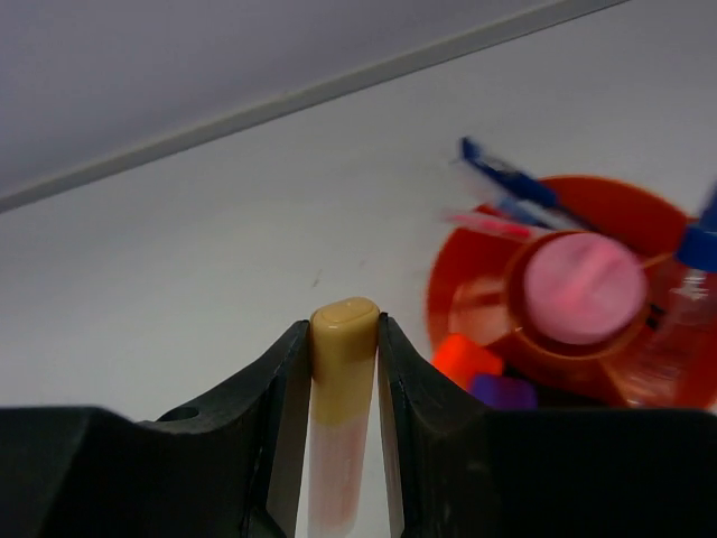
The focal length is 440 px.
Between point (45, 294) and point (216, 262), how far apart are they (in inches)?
9.85

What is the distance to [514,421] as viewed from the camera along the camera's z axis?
1.29 inches

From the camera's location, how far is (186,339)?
42.5 cm

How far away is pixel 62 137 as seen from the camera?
0.576 metres

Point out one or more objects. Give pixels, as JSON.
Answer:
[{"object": "pink knob", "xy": [583, 287]}, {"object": "orange cup", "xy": [482, 294]}]

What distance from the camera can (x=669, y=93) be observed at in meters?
0.330

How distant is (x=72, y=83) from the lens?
0.490 m

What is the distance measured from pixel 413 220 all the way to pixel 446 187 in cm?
3.9

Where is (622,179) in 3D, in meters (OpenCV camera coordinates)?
(0.193, -0.068, 0.324)

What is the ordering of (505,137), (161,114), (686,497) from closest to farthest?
1. (686,497)
2. (505,137)
3. (161,114)

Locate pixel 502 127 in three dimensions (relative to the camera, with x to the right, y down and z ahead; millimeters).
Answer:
(119, -122, 372)

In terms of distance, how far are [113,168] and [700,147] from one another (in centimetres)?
60.4

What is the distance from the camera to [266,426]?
78 millimetres

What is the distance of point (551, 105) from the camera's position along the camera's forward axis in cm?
36.2

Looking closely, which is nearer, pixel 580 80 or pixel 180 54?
pixel 580 80

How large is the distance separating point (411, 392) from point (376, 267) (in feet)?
0.953

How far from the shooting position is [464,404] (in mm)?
79

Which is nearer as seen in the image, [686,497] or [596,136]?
[686,497]
